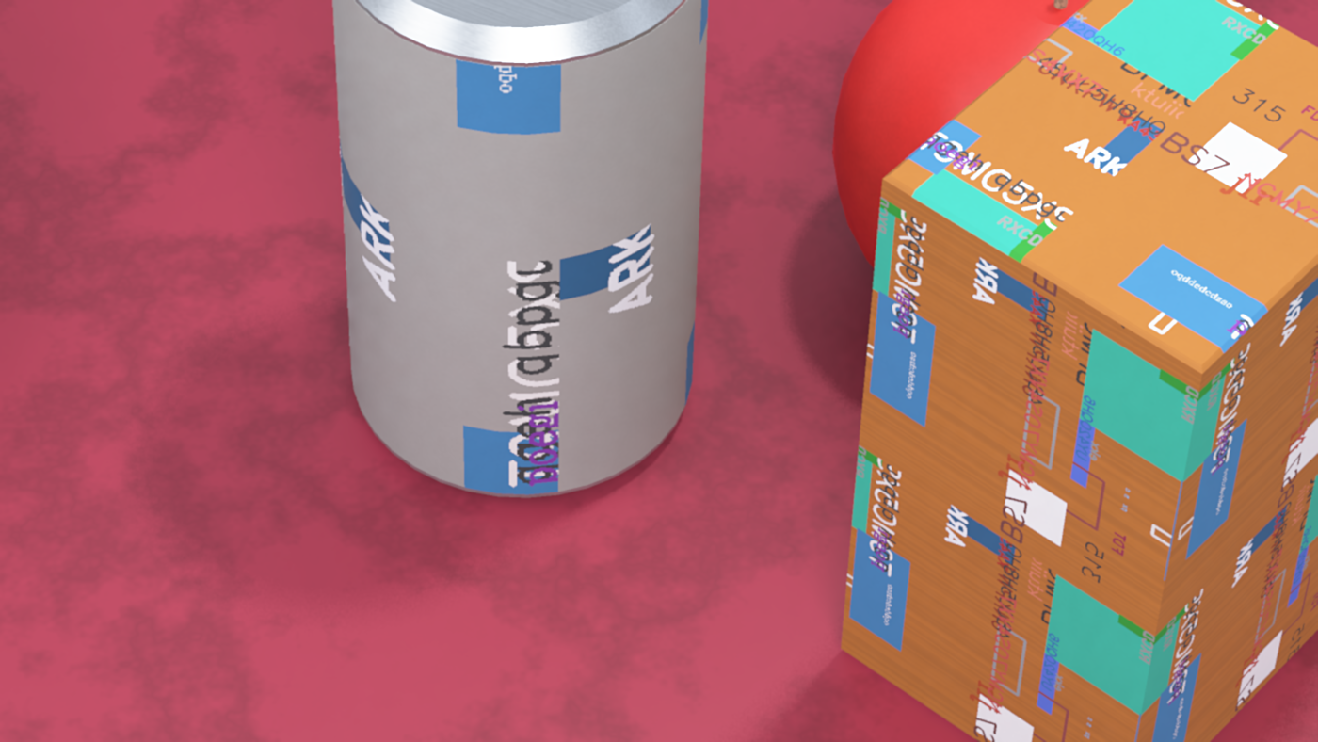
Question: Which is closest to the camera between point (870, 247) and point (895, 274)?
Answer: Point (895, 274).

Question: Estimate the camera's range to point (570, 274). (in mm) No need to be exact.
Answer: ~741 mm.

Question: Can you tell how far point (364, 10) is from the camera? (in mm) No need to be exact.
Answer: ~709 mm.

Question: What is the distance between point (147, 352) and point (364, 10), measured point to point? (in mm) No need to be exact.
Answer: ~129 mm.

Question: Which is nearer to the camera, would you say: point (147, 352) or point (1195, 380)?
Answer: Point (1195, 380).

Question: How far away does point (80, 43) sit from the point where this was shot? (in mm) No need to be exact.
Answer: ~869 mm.

